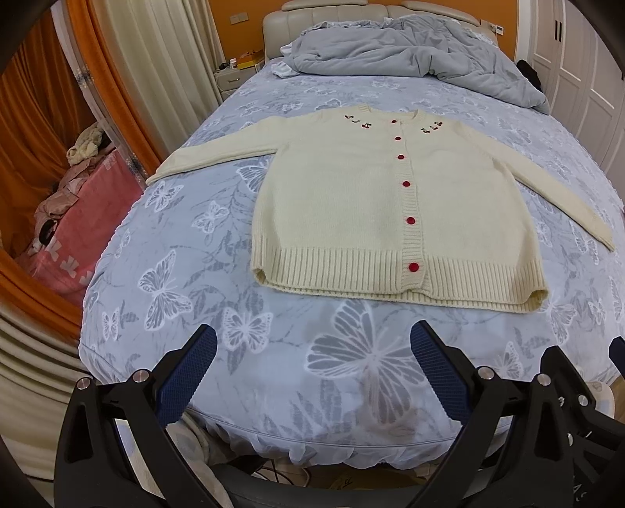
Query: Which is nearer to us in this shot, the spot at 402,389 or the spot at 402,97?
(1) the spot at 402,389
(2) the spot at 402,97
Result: (1) the spot at 402,389
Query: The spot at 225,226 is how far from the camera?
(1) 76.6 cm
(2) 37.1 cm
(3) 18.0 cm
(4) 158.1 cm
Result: (2) 37.1 cm
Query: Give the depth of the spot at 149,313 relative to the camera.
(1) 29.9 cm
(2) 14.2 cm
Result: (1) 29.9 cm
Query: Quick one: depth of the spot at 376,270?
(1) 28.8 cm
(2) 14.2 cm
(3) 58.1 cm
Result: (1) 28.8 cm
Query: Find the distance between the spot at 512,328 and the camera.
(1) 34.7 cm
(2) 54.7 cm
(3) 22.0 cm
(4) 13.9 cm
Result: (3) 22.0 cm
